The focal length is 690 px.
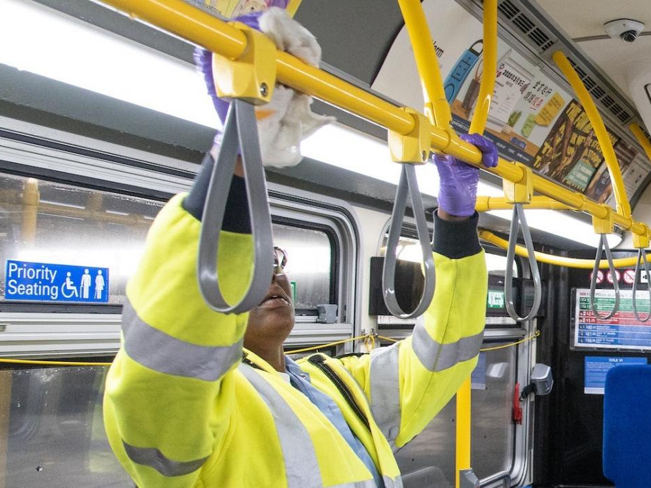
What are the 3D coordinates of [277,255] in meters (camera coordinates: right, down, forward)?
(-0.15, 0.04, 2.15)

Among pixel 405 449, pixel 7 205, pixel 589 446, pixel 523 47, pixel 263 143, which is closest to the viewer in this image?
pixel 263 143

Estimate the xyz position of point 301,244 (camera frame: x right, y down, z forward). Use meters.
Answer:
(-0.11, 0.00, 3.22)

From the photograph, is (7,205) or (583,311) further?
(583,311)

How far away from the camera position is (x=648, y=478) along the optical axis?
159 inches

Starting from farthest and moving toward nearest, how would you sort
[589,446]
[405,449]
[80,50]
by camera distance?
[589,446] → [405,449] → [80,50]

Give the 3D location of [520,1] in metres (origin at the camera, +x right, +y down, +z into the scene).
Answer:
(0.67, -0.84, 2.40)

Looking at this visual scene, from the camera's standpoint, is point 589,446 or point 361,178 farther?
point 589,446

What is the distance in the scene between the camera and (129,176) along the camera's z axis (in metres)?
2.33

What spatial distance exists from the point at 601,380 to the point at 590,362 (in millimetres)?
159

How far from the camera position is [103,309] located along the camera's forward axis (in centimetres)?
229

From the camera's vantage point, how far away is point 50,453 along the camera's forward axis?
218cm

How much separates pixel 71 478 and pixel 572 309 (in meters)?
4.38

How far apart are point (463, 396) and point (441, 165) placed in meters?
2.68

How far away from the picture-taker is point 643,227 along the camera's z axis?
2.71 metres

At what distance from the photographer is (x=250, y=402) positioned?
5.04ft

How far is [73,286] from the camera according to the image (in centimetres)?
220

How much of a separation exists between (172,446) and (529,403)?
4836 mm

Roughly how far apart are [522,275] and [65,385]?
403cm

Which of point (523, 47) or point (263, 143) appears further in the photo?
point (523, 47)

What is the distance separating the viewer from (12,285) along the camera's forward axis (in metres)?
2.03

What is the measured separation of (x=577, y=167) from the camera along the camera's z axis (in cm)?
433

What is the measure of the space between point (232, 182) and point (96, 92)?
100cm
